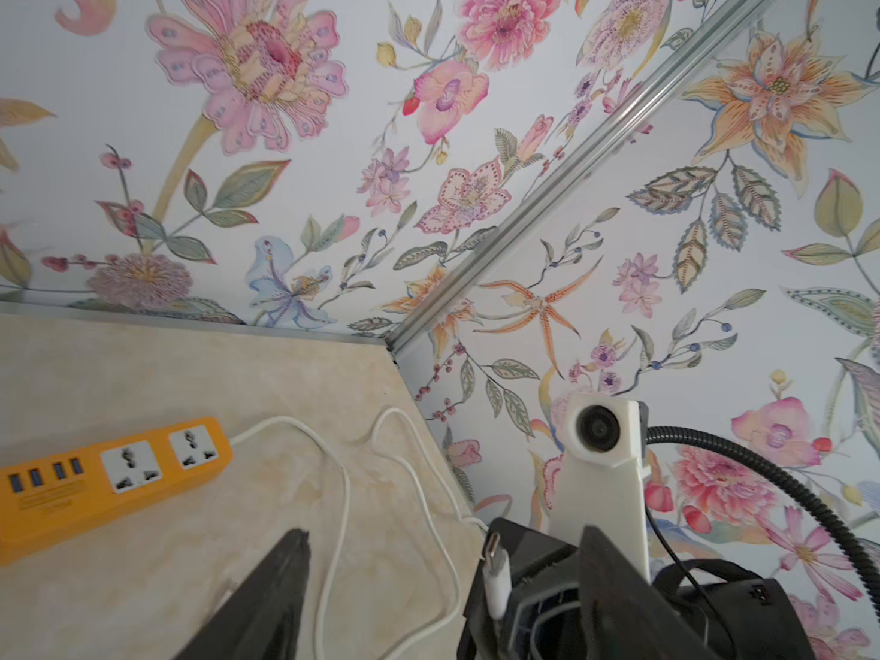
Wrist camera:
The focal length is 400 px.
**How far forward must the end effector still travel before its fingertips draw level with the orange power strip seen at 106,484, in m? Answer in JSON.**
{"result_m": 0.15}

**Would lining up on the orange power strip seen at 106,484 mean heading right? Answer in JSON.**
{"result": false}

